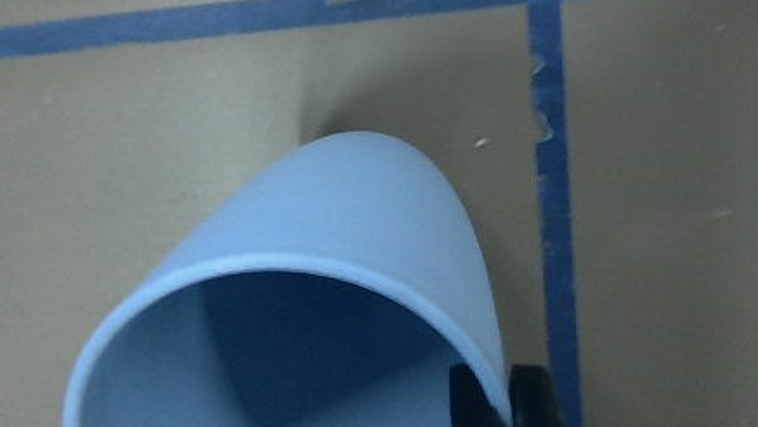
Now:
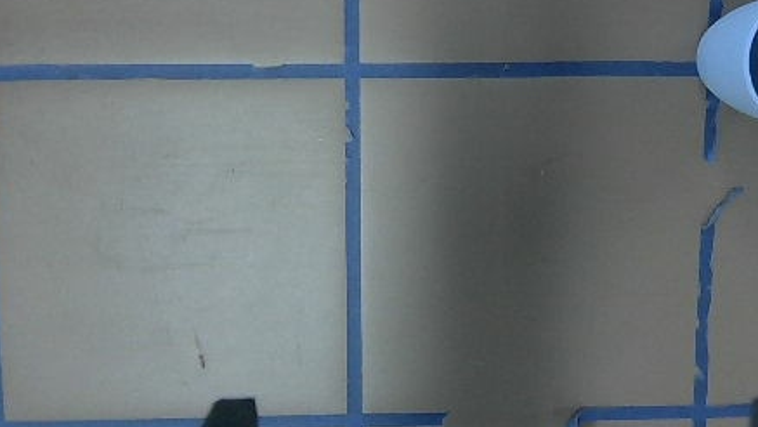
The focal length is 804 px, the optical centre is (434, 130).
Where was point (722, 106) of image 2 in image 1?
out of view
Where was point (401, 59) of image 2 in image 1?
out of view
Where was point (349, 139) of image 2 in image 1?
[545, 136]
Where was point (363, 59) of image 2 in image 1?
out of view
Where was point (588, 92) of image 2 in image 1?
out of view
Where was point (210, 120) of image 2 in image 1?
[252, 120]
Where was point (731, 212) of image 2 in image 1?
out of view
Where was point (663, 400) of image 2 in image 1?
out of view
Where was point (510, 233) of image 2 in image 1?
out of view
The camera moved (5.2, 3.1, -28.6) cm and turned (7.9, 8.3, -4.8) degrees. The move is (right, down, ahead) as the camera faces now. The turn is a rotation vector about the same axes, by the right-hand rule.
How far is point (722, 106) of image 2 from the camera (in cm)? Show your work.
Same point in image 1: out of view, so can't triangulate
Depth ≈ 53.9 cm
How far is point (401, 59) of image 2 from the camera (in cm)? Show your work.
Same point in image 1: out of view, so can't triangulate
Depth ≈ 52.6 cm
